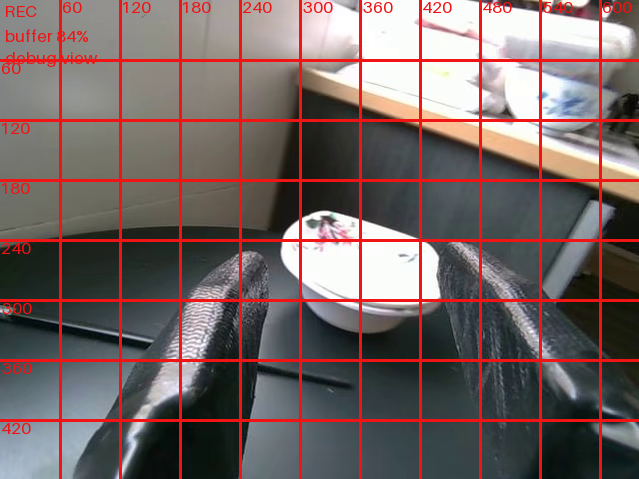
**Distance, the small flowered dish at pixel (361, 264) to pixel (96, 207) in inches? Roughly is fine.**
11

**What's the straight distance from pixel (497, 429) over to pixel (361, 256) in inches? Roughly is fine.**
13

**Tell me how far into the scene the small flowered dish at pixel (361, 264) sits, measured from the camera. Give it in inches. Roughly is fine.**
15

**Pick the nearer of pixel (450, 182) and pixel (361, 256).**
pixel (361, 256)

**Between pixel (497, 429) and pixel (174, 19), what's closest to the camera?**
pixel (497, 429)

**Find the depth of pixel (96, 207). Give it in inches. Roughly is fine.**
16

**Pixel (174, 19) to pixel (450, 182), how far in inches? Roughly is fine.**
13

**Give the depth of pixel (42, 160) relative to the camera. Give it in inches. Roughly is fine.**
13

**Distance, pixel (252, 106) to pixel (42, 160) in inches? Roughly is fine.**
10

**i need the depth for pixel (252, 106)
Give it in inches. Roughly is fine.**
20

